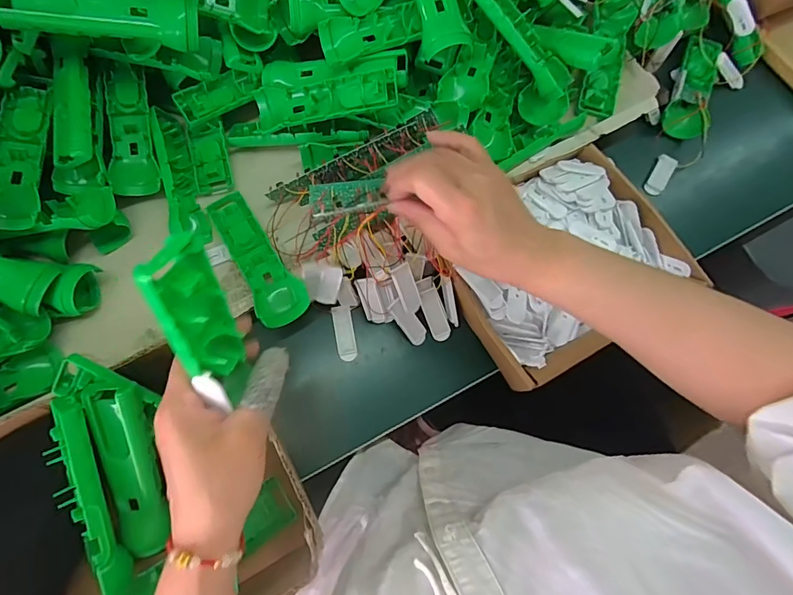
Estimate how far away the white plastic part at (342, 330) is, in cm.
47.5
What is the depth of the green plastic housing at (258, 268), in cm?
45.5
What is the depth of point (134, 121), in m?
0.46
